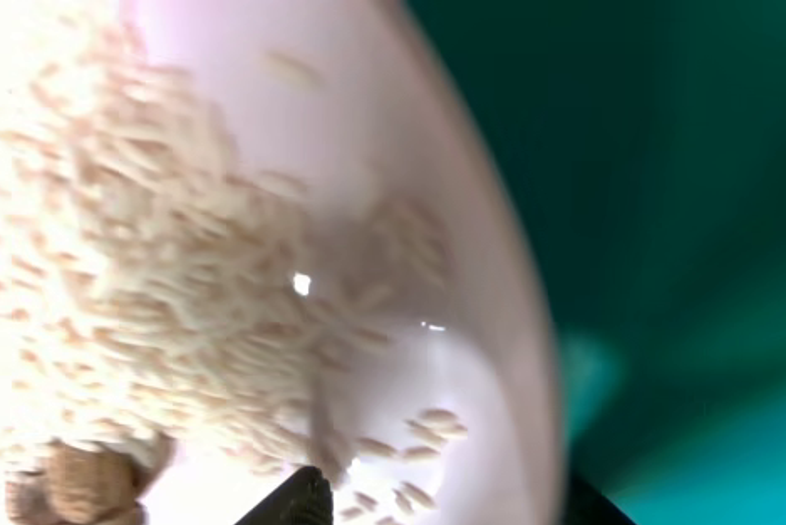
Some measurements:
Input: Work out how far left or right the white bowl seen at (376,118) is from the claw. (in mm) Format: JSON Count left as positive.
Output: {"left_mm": 7}
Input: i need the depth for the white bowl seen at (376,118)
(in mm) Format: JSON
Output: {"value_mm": 66}
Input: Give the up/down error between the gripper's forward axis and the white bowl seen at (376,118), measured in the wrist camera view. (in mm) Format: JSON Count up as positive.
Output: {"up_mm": 63}
